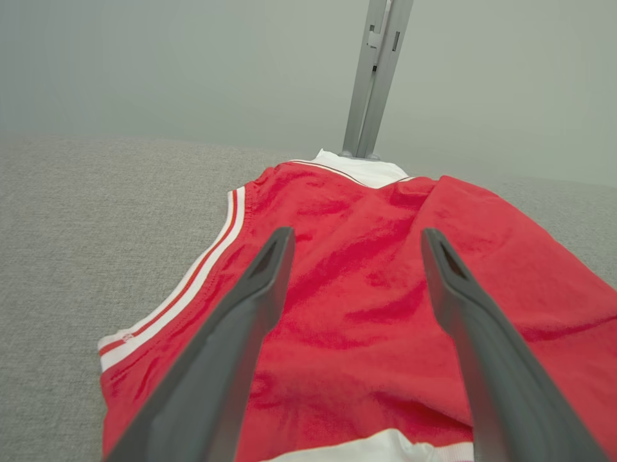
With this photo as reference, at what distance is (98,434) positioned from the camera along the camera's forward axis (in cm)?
15.5

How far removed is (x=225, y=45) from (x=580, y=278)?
64.1 centimetres

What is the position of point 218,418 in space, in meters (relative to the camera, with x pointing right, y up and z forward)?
(-0.017, -0.035, 0.062)

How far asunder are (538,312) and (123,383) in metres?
0.256

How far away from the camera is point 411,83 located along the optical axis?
0.630 meters

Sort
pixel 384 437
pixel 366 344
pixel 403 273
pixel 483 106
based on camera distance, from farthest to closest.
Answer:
pixel 483 106 > pixel 403 273 > pixel 366 344 > pixel 384 437

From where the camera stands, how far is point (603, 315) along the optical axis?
0.635 feet

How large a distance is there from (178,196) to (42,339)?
145mm

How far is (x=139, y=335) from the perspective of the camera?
0.609 ft

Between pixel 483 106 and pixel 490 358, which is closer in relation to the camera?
pixel 490 358

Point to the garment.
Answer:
(354, 289)

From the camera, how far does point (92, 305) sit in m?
0.203

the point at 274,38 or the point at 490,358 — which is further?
the point at 274,38

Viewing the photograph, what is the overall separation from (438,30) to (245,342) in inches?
27.61

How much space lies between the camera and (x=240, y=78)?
62.1cm

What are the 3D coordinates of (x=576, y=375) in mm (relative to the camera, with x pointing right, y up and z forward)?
(168, -93, 177)

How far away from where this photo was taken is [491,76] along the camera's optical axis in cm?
62.0

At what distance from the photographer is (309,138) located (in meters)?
0.704
